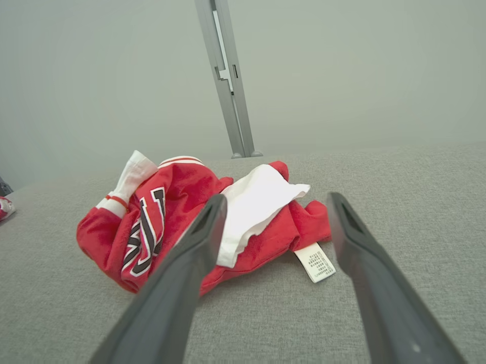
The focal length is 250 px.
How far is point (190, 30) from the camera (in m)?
0.635
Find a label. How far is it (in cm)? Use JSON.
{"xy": [316, 262], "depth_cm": 21.5}
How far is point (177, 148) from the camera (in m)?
0.813
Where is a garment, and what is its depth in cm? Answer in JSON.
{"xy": [181, 202], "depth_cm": 25.0}
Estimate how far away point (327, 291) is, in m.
0.202
